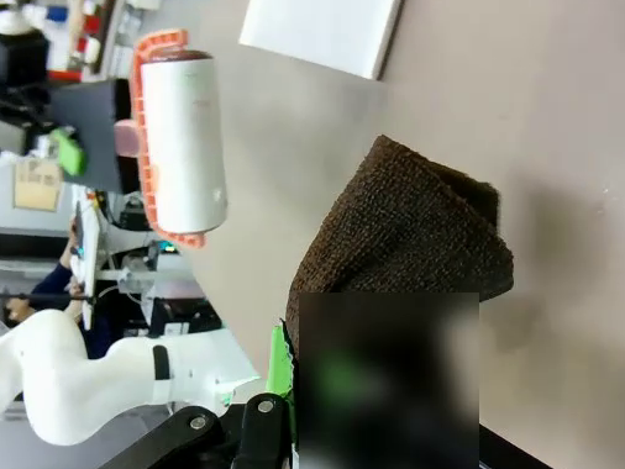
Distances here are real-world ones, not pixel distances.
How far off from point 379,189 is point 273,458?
0.075 metres

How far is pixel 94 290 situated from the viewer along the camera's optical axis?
2.032 m

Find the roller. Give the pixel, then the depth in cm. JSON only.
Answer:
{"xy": [183, 142], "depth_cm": 25.0}

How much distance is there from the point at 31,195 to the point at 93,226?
1.037m

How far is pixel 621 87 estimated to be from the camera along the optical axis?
18.8 centimetres

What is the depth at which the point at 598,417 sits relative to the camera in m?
0.191

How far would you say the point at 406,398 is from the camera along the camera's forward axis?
0.319 ft

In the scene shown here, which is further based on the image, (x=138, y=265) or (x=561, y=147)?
(x=138, y=265)

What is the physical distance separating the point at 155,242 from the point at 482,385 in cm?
218.5

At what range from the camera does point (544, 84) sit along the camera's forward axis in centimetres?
22.7

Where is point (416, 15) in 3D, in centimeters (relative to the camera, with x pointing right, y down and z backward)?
(8.1, -16.5, -31.0)

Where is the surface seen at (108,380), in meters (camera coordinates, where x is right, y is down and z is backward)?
(-0.285, 0.209, -0.570)

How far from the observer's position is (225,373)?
69.4cm

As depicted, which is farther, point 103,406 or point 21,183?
point 21,183

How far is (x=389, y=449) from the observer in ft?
0.290

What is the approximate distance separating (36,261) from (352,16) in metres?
6.130

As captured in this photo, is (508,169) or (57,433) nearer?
(508,169)

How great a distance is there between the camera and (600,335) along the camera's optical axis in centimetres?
19.7

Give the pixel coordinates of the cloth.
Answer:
[415,236]
